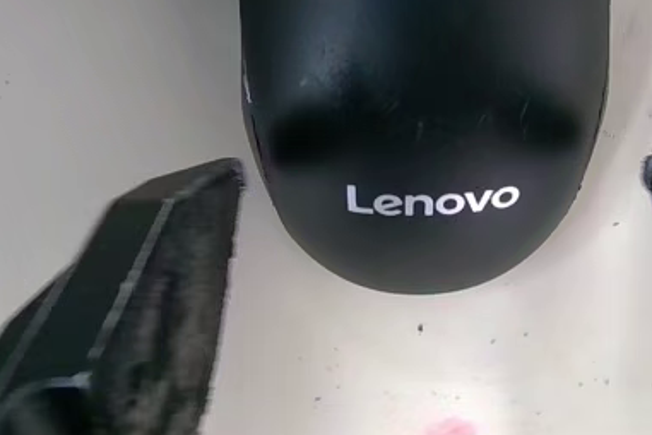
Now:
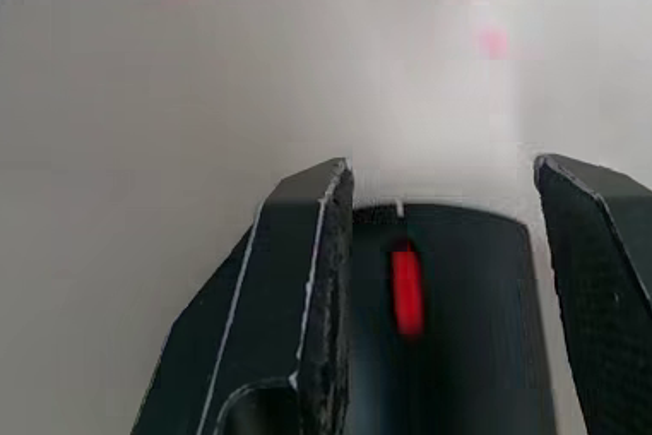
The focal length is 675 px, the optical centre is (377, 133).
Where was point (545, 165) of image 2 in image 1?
on the gripper
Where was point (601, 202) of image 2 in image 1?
on the gripper
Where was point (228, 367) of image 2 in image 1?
on the gripper
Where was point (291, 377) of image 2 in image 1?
on the gripper
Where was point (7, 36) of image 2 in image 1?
out of view
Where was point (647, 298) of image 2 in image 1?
on the gripper
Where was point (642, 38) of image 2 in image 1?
out of view
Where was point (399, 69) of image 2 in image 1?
out of view
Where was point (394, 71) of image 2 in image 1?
out of view
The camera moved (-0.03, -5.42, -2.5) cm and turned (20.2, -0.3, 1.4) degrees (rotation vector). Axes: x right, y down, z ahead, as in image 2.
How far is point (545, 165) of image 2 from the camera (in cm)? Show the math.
Match in image 1: it moves with the camera, so can't triangulate
Depth ≈ 10.0 cm
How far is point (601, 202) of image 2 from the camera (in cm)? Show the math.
Match in image 1: it moves with the camera, so can't triangulate
Depth ≈ 7.4 cm
